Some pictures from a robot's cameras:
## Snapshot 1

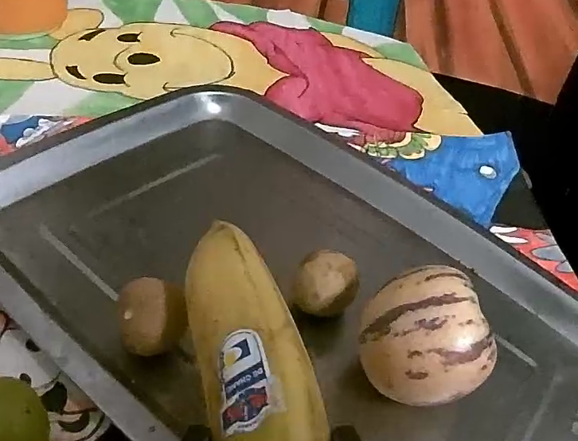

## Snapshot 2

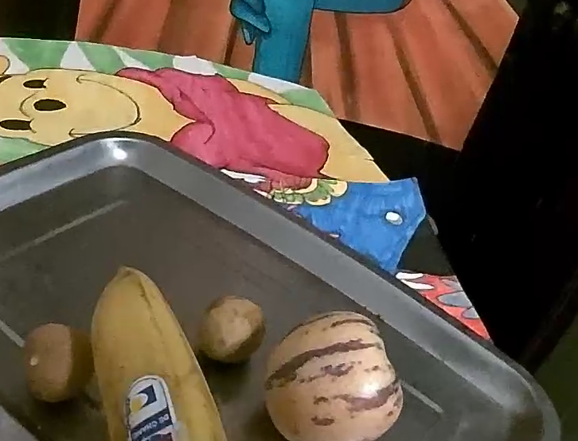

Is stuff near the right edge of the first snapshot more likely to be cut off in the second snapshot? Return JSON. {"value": "no"}
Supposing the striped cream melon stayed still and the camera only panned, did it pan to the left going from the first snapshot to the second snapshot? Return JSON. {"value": "no"}
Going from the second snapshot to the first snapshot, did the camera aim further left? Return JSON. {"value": "yes"}
